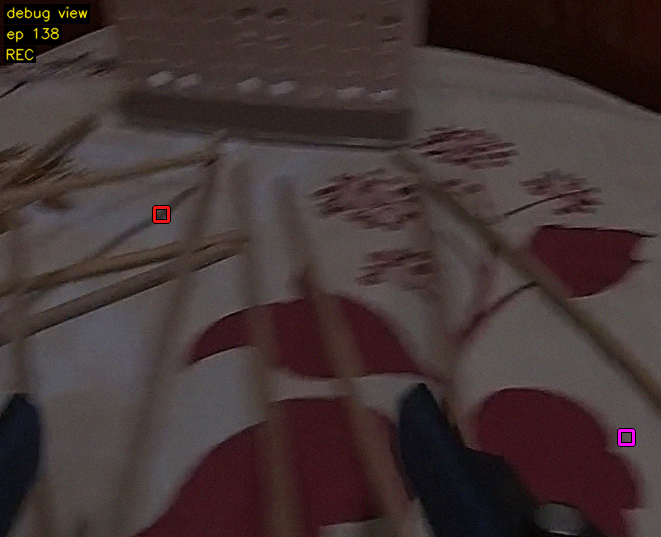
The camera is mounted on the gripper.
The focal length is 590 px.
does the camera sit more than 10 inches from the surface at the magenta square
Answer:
no
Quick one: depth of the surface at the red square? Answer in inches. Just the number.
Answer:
10.7
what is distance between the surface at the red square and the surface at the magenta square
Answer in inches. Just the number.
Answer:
8.8
